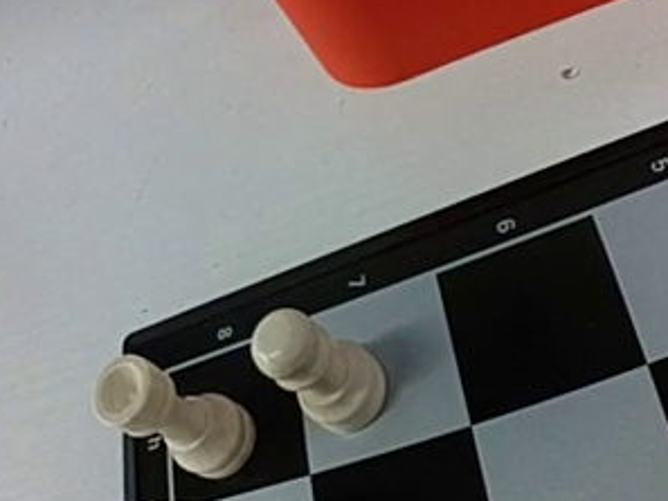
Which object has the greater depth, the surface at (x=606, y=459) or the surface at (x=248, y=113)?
the surface at (x=248, y=113)
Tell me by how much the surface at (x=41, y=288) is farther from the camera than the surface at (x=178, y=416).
3.7 inches
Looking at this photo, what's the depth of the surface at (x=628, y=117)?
6.3 inches
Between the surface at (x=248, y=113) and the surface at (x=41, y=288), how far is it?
3.3 inches
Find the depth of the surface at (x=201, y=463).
5.6 inches
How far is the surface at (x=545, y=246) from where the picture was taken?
5.5 inches
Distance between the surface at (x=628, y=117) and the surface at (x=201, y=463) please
4.6 inches
